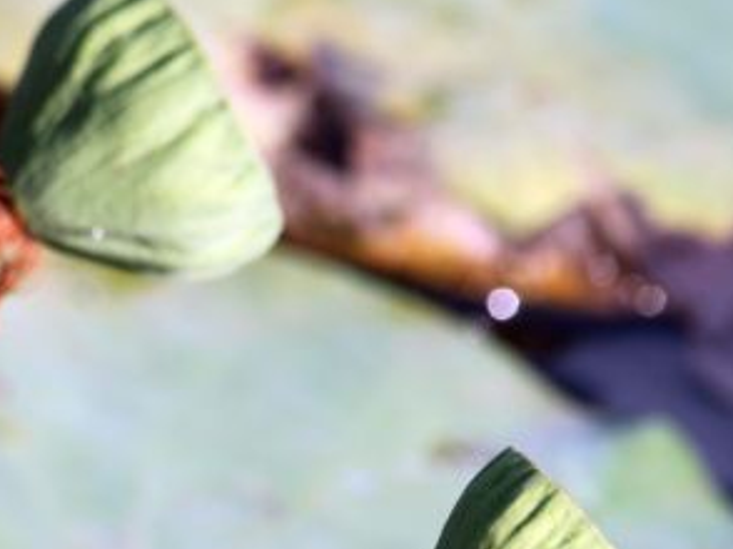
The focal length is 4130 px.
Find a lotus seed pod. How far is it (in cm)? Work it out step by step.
Pixel: (133, 140)
Edge pixels: (53, 13), (218, 273)
Span in pixels = sqrt((218 - 53)**2 + (273 - 13)**2) = 308 px
Real span ~ 9.0 cm
Distance = focal length * real span / span in pixels = 4130 * 9.0 / 308 = 120.7 cm
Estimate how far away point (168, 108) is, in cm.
119.3
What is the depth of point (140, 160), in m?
1.197
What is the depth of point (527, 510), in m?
1.059
